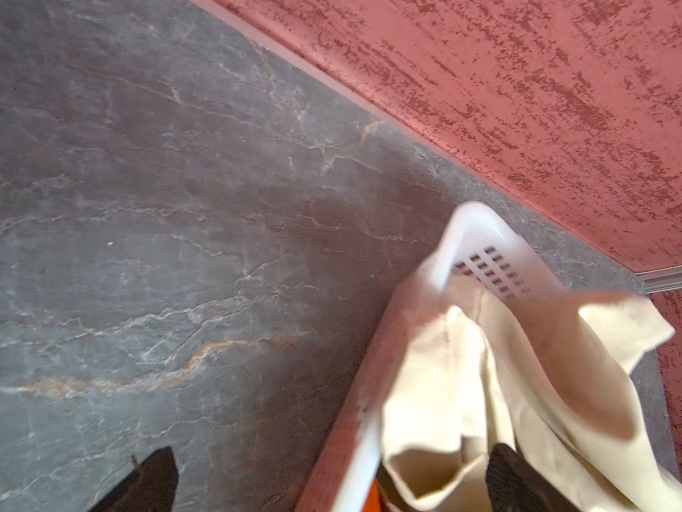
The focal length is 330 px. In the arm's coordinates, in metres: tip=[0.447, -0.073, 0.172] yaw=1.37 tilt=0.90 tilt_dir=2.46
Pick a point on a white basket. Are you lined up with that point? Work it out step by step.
White basket: at (481, 248)
Going straight down, the gripper lands at: (209, 421)
Offset right in the image ≈ 0.191 m
Offset up in the image ≈ 0.124 m
Image right, in the arm's axes = (cos(yaw), sin(yaw)) = (cos(1.37), sin(1.37)) = (0.199, 0.980)
Image up, in the arm's axes = (-sin(yaw), cos(yaw)) = (-0.980, 0.199)
Move = offset right × image right + offset up × image up = 0.191 × (0.199, 0.980) + 0.124 × (-0.980, 0.199) = (-0.084, 0.212) m
Target = tip + move = (0.447, -0.073) + (-0.084, 0.212) = (0.363, 0.139) m
Distance to move = √((-0.084)² + 0.212²) = 0.228 m
Lined up (within 0.02 m)? 0.228 ≥ 0.02, so no
